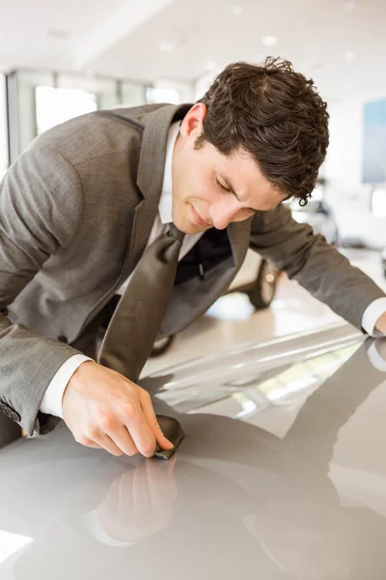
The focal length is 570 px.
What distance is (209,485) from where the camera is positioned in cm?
58

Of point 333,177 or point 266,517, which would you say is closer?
point 266,517

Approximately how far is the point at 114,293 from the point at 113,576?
0.76m

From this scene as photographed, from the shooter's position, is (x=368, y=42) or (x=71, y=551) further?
(x=368, y=42)

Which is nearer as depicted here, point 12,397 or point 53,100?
point 12,397

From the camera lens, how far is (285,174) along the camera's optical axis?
889 mm

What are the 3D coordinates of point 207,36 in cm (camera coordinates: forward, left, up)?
(768, -20, 342)

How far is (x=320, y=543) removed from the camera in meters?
0.48

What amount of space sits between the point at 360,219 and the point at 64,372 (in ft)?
34.3

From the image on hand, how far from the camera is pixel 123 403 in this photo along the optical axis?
64 cm

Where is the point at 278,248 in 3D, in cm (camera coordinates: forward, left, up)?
(144, -22, 10)

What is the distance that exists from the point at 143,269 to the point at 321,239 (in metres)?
0.59

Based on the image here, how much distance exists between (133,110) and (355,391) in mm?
700

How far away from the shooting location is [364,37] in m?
7.28

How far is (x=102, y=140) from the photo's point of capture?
0.99 m

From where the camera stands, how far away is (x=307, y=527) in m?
0.50

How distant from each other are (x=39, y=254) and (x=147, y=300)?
21 centimetres

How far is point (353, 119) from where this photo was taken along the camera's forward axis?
1097 centimetres

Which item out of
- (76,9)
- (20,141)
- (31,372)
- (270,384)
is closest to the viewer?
(31,372)

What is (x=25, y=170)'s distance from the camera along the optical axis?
3.00 feet

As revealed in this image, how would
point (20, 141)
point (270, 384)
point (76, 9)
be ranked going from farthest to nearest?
point (20, 141) > point (76, 9) > point (270, 384)

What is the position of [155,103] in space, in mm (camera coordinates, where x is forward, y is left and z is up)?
(1235, 81, 404)

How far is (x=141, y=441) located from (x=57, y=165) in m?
0.49
